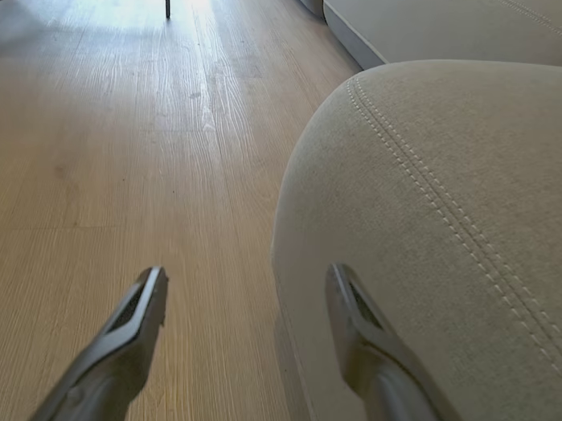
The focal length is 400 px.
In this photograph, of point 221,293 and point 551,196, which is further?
point 221,293

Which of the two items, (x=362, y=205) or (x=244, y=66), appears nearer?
(x=362, y=205)

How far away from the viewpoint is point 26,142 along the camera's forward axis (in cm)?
73.7

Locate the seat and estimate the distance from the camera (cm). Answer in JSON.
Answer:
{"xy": [533, 204], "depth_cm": 19.0}

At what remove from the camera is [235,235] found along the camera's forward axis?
629 mm

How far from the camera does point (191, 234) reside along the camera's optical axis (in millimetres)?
619

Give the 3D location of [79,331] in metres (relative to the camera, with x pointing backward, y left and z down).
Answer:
(-0.469, 0.249, 0.150)

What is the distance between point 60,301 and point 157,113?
20.05 inches

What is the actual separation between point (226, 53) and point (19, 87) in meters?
0.570

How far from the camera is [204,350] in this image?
1.565 feet

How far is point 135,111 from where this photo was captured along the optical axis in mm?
870

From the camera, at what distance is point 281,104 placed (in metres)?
0.981

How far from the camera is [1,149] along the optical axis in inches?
27.97

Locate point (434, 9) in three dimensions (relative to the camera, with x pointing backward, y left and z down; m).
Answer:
(-0.807, -0.300, -0.395)

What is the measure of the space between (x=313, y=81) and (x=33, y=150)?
0.718 meters

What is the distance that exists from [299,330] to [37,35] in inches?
48.70

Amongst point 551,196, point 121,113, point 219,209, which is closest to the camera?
point 551,196

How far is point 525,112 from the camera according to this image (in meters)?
0.249
